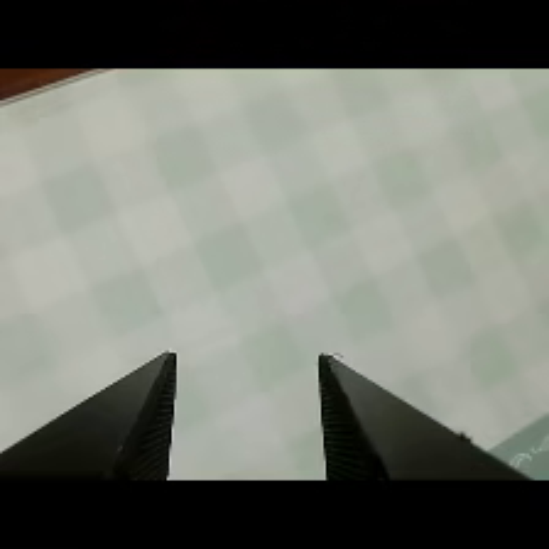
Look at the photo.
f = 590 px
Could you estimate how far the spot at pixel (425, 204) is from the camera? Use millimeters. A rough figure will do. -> roughly 465 millimetres
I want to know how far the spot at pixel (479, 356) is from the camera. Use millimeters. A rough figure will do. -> roughly 455 millimetres
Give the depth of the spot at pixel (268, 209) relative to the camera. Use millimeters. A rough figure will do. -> roughly 436 millimetres
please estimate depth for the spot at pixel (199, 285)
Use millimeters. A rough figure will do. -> roughly 417 millimetres
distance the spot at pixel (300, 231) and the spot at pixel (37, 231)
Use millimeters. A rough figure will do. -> roughly 185 millimetres
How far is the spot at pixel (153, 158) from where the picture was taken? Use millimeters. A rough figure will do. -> roughly 422 millimetres
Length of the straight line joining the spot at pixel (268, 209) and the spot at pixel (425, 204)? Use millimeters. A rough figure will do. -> roughly 128 millimetres
